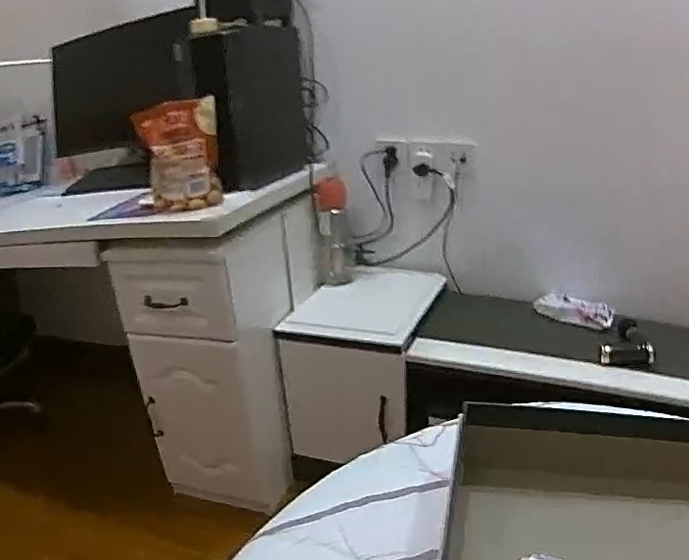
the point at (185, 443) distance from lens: 136.4 cm.
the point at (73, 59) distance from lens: 154.7 cm.
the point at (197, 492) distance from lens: 142.1 cm.
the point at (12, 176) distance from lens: 193.4 cm.
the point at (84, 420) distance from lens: 180.3 cm.
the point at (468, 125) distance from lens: 140.7 cm.
